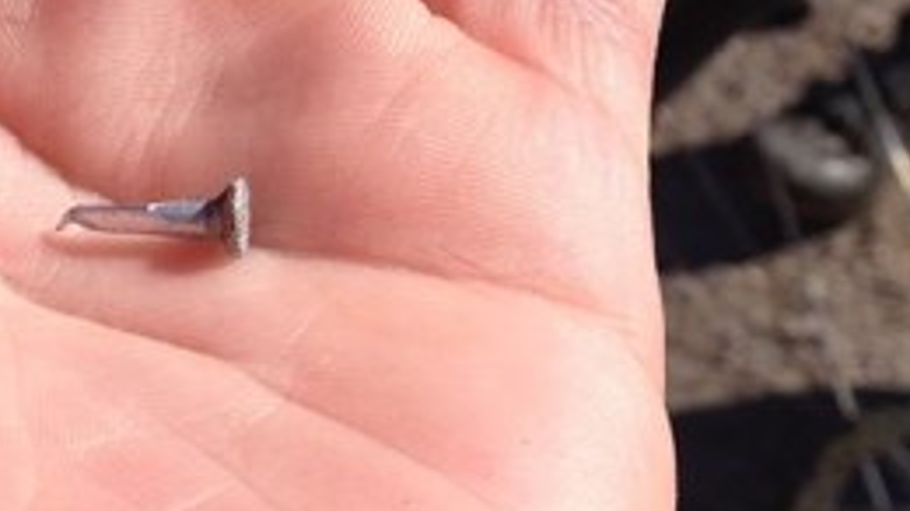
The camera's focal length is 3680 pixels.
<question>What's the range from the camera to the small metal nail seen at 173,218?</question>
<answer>0.263 meters</answer>
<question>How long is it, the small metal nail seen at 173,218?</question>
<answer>0.013 meters</answer>
